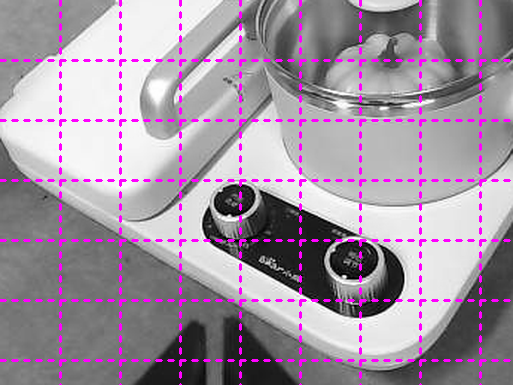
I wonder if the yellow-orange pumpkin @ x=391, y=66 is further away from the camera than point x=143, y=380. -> yes
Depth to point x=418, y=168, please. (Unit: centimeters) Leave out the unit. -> 39.0
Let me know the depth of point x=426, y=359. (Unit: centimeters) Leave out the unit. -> 41.0
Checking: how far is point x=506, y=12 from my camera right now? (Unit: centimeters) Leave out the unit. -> 38.6
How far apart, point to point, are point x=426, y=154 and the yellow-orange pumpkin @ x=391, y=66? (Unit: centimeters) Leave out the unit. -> 6.9
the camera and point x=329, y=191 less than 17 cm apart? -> no
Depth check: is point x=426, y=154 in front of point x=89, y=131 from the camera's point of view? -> yes
